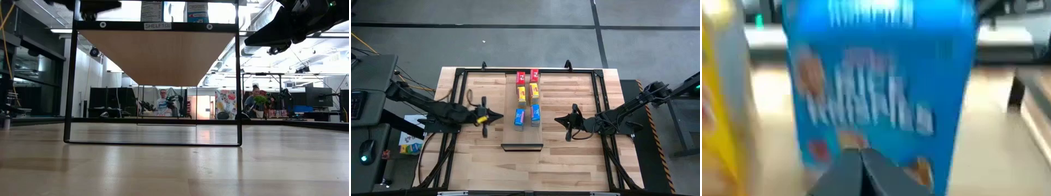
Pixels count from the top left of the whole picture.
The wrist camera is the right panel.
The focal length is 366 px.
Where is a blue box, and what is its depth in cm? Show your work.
Position in the image: (878, 66)
Edges: (787, 49), (966, 86)
Size in pixels = √((966 − 787)² + (86 − 49)²) = 183 px
Physical size ≈ 7.4 cm
Depth = focal length × physical size / size in pixels = 366 × 7.4 / 183 = 14.8 cm
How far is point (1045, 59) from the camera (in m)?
0.645
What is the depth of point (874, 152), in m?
0.102
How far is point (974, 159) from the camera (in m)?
0.251
